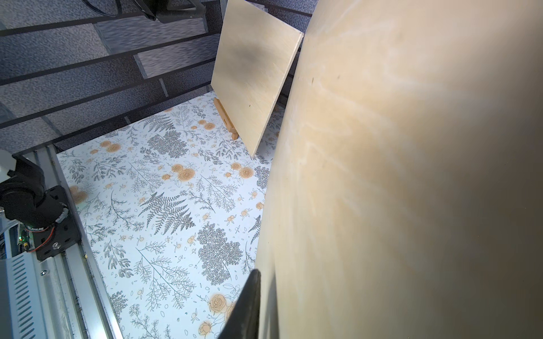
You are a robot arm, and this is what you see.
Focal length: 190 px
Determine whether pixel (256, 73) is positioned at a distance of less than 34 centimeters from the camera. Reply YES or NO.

NO

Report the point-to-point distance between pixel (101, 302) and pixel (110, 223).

16.2 centimeters

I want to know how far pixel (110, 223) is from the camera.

45.5 centimeters

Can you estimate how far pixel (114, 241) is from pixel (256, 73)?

52.3 centimeters

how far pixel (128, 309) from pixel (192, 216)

19.1 centimeters

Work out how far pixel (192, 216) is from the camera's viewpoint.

47.0 centimeters

